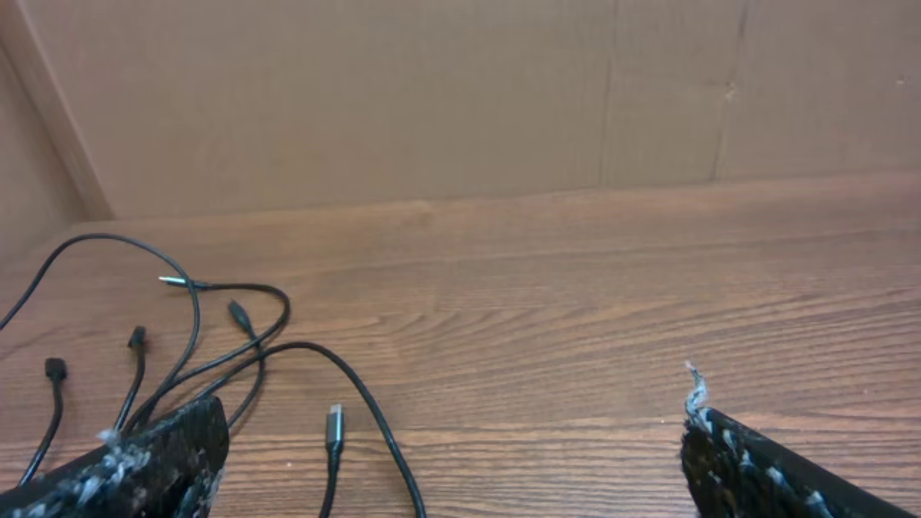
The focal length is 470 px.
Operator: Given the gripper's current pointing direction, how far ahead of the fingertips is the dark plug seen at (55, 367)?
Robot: 224 mm.
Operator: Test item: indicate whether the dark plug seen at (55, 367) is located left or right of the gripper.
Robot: Left.
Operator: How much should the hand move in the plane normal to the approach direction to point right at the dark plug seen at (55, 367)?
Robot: 326 mm to the left and 168 mm down.
